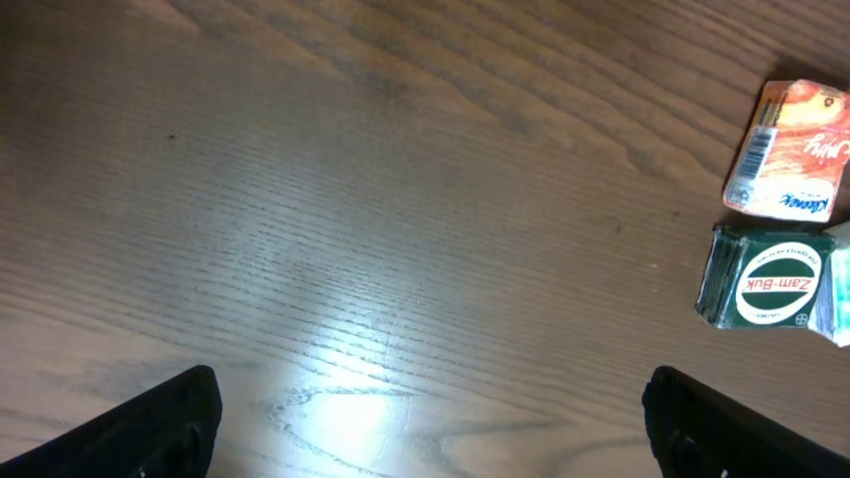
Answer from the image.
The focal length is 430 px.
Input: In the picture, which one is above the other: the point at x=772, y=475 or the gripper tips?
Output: The gripper tips
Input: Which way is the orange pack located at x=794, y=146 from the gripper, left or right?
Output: Right
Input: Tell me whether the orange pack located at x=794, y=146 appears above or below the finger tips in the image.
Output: Above
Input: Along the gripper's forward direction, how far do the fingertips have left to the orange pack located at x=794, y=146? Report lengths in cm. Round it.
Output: 16 centimetres
